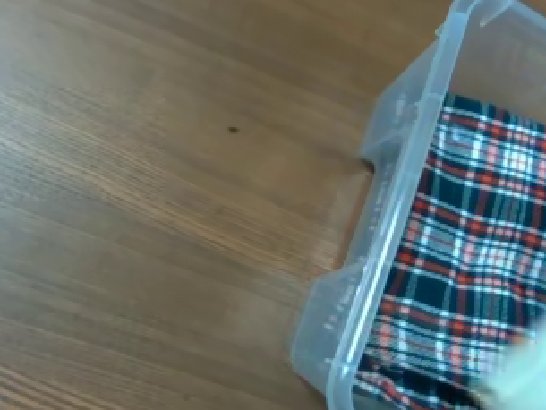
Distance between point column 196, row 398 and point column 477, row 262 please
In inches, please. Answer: Just about 8.5 inches.
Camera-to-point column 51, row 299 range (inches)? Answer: 15.0 inches.
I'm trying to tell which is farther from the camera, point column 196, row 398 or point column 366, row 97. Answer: My answer is point column 366, row 97.
